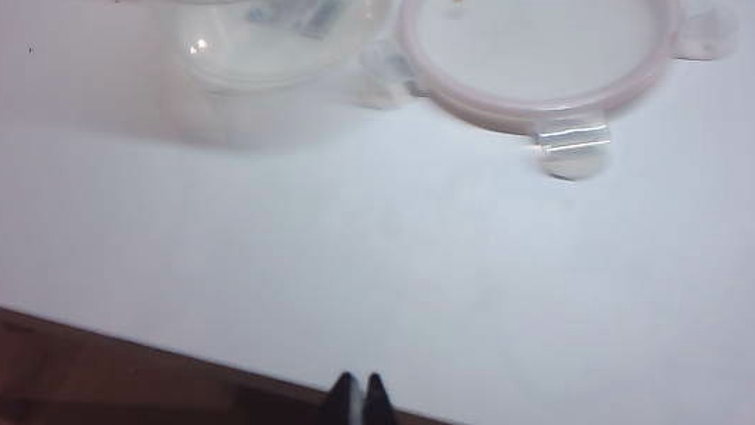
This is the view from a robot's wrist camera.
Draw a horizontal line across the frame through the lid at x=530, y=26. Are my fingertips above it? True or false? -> False.
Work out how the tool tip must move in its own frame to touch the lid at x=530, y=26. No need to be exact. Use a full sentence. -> In the gripper's own frame, the offset from the fingertips to the lid at x=530, y=26 is 0.07 m to the right, 0.06 m down and 0.28 m forward.
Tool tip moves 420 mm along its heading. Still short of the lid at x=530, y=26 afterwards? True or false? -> false
